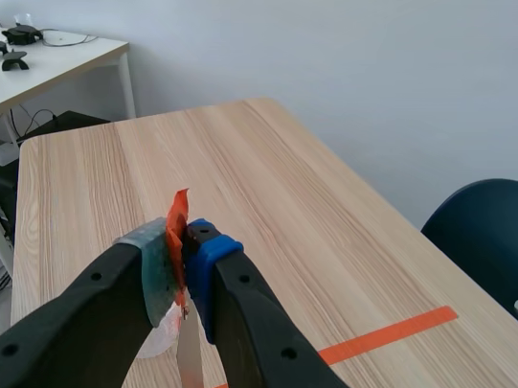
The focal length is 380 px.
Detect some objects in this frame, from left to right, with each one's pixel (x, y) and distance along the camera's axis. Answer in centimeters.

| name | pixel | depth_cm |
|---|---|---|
| black electronic device | [11, 59] | 107.4 |
| black electronic device | [19, 34] | 122.9 |
| clear plastic cup | [20, 18] | 137.0 |
| dark blue chair | [476, 227] | 57.0 |

